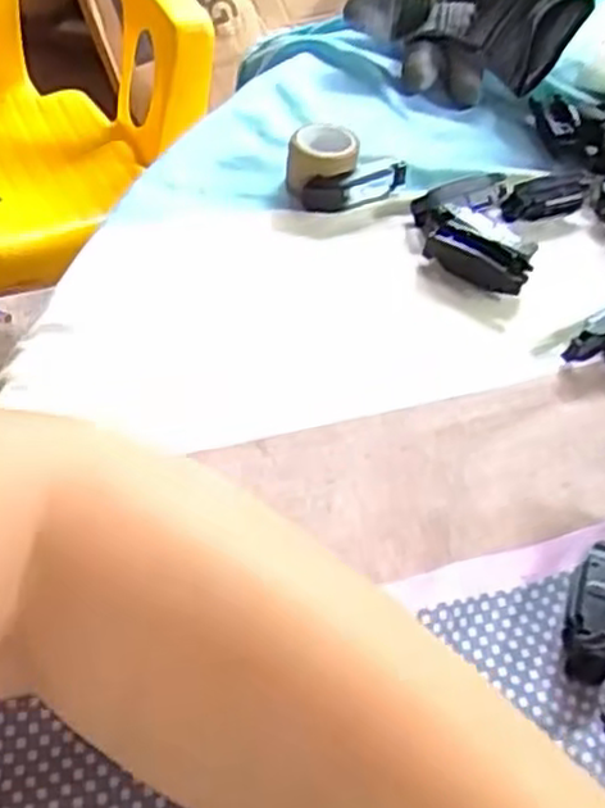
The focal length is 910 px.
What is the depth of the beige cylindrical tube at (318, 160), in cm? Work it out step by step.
Edge pixels: (299, 127), (299, 197)
Physical size ≈ 3.5 cm
Size in pixels = 197 - 127 = 70 px
Distance from the camera = focal length · physical size / size in pixels = 910 · 3.5 / 70 = 45.5 cm
